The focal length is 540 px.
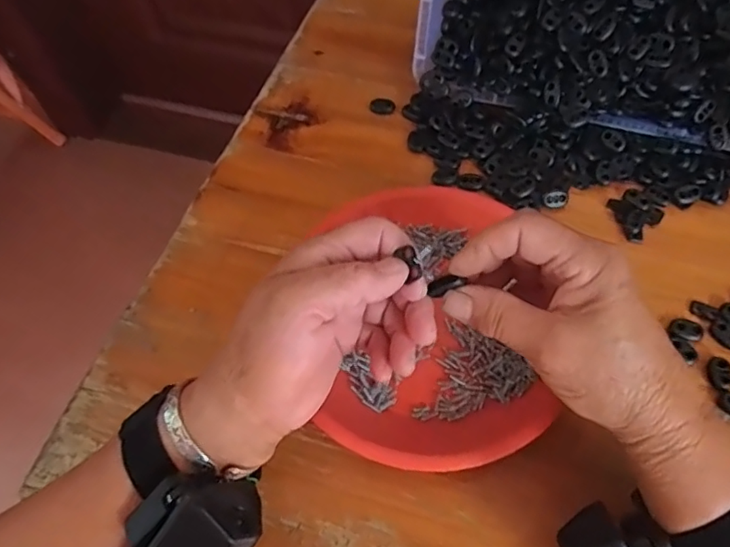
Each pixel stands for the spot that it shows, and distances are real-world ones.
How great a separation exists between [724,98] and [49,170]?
5.138 ft

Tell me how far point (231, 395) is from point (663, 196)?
1.169 ft

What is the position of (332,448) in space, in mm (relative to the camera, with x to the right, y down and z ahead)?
(-19, 106, 331)

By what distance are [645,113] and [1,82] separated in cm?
141.0

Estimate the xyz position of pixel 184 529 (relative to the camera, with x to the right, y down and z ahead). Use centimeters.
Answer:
(-7.1, 10.2, 22.1)

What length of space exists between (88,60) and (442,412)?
150.3 centimetres

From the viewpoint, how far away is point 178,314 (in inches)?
14.95

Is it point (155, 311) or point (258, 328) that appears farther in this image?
point (155, 311)

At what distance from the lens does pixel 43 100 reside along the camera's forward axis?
1.430 metres

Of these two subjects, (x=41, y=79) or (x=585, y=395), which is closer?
(x=585, y=395)

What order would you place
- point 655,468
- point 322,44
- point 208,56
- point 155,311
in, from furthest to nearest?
point 208,56 → point 322,44 → point 155,311 → point 655,468

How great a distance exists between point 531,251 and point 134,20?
154.3cm

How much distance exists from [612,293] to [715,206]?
0.250 metres

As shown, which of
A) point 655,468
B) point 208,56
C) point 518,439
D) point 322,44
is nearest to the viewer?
point 655,468

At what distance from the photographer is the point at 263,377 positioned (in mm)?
241

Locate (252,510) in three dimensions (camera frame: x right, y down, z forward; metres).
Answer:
(-0.047, 0.098, 0.229)

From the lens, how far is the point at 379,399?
33.9 centimetres

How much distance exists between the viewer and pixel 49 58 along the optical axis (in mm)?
1403

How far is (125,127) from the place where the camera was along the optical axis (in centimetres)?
158.2

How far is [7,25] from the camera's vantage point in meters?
1.292

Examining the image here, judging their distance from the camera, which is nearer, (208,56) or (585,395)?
(585,395)

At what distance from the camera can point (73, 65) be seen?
144.0 centimetres

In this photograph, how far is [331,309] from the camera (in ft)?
0.807
